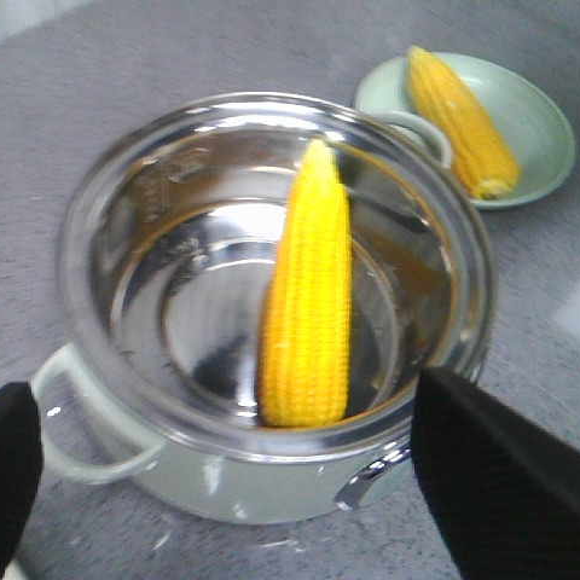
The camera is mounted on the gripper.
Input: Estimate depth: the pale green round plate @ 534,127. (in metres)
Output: 0.558 metres
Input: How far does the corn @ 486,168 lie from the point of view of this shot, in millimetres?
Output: 487 millimetres
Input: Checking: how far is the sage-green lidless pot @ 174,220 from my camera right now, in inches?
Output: 16.4 inches
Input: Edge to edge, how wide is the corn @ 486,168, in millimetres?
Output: 43 millimetres
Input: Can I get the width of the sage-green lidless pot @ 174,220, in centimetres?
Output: 21.7 centimetres
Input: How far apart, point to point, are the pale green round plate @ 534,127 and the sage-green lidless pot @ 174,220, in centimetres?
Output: 36.8 centimetres
